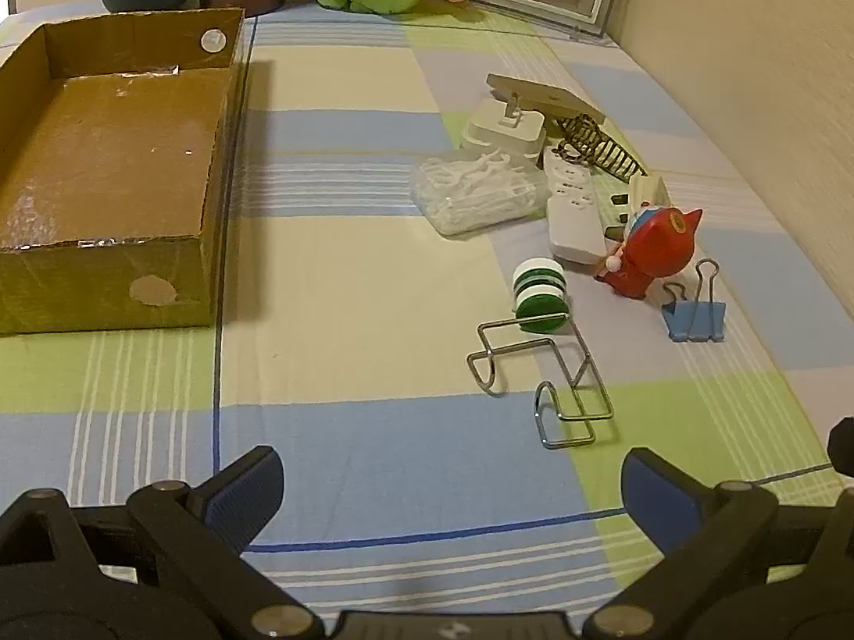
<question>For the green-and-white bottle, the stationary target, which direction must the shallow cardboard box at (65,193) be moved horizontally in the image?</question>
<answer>right</answer>
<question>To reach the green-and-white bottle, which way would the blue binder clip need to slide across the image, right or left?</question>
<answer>left</answer>
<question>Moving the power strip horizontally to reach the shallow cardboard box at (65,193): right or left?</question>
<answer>left</answer>
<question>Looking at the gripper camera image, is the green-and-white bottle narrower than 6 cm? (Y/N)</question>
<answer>Y</answer>
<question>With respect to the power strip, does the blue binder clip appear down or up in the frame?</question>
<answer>down</answer>
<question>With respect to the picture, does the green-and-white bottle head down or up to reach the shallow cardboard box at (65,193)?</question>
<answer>up</answer>
